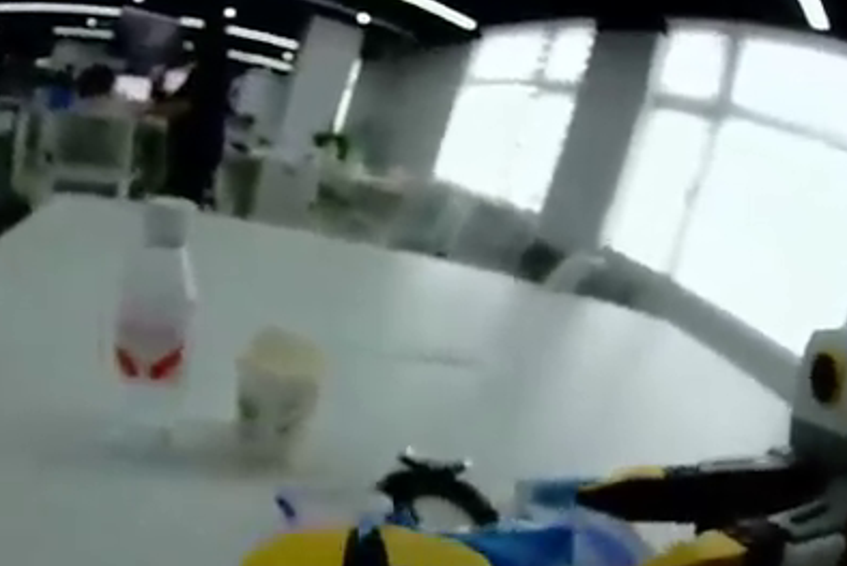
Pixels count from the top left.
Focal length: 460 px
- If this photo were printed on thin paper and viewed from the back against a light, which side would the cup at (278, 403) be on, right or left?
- right
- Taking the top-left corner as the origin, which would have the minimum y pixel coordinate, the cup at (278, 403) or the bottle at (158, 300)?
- the bottle
